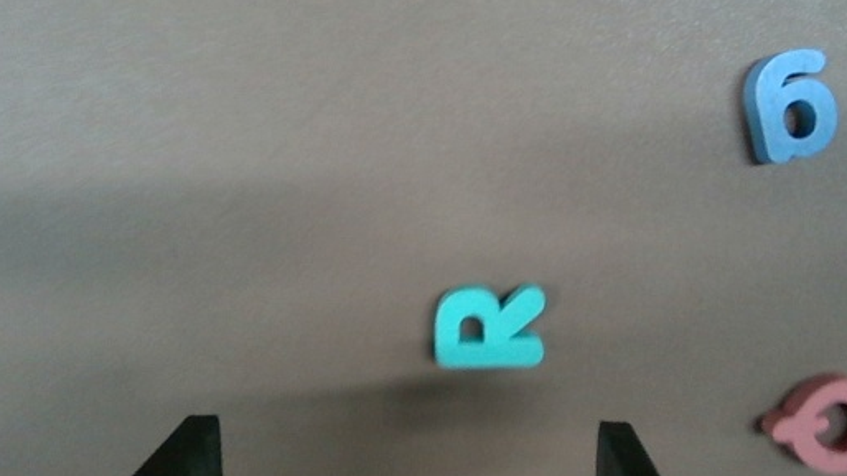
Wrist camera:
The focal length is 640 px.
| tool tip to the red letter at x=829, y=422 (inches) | 6 |
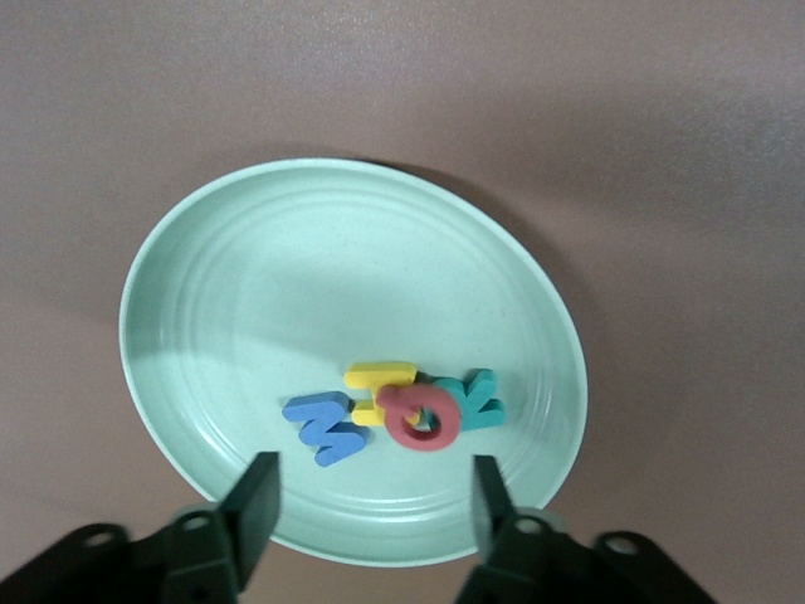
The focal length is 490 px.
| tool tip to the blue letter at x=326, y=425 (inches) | 3 |
